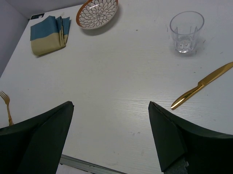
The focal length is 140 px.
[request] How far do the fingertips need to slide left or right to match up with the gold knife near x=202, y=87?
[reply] right by 23.7 cm
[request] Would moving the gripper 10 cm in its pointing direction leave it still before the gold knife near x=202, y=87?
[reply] yes
